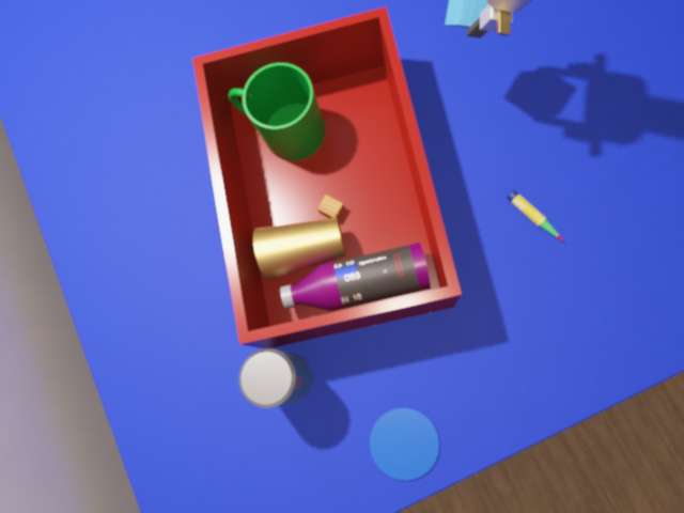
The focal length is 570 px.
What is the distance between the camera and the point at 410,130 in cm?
68.4

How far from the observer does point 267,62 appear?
0.767 meters

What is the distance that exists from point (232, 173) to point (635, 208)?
53.7cm

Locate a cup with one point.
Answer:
(297, 246)

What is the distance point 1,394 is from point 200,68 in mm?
477

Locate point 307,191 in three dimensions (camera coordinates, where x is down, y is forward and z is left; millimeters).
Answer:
(-92, 809, 50)

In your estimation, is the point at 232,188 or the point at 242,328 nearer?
the point at 242,328

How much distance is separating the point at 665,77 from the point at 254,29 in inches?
23.53

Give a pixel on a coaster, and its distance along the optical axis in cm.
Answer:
(404, 444), 72.1 cm

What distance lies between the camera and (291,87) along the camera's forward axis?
2.583 ft

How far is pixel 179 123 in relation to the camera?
0.861 m

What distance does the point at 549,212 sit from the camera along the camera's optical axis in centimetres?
76.3

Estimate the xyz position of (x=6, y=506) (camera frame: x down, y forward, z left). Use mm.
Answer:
(274, 622, 367)

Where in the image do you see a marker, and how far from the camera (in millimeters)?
(531, 213), 751 millimeters

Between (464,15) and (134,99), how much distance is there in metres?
0.522

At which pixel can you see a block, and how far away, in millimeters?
(330,207), 777 millimeters

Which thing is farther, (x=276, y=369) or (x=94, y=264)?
(x=94, y=264)

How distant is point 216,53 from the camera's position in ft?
2.428

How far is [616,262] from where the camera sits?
2.425 ft

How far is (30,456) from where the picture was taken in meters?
0.693
